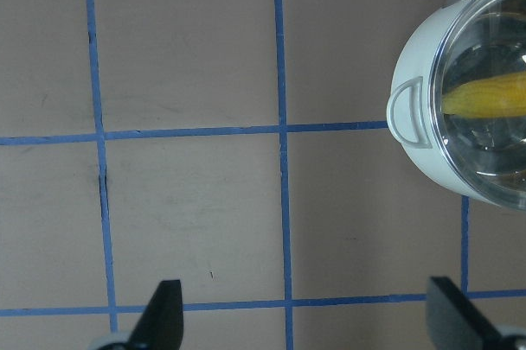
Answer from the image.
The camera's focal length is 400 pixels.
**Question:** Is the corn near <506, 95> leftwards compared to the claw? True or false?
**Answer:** False

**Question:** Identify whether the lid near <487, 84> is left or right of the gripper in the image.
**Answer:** right

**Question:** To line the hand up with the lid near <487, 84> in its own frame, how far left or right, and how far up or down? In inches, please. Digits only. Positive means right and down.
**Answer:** [8.9, -3.7]

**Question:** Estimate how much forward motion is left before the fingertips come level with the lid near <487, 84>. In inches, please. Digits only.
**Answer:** 11.4

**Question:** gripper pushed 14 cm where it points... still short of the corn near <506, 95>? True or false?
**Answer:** True

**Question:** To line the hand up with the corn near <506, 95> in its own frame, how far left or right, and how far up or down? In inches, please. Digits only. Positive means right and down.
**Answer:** [9.7, -3.2]

